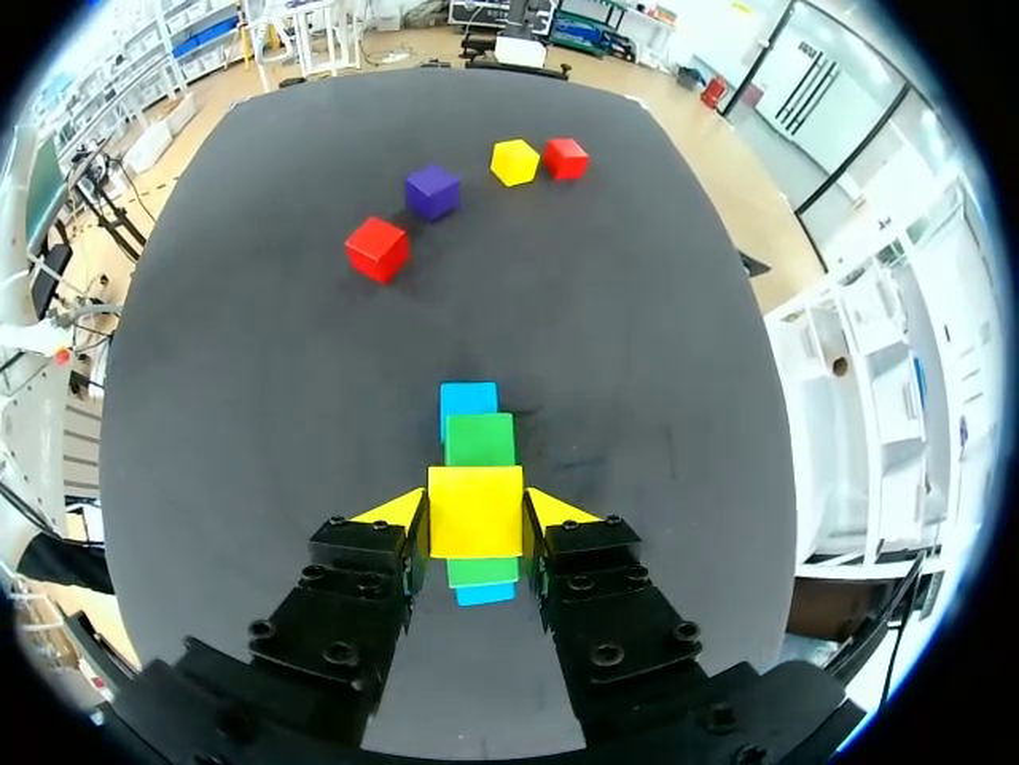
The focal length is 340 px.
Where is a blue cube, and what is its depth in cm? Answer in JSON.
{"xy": [457, 397], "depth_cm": 17.6}
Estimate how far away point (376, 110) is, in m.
0.29
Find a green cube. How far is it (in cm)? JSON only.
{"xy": [480, 439], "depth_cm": 14.2}
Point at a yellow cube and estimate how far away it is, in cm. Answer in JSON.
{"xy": [515, 160], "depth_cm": 24.4}
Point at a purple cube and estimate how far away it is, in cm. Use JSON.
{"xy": [433, 187], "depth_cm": 21.9}
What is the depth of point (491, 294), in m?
0.23
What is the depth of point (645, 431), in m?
0.22
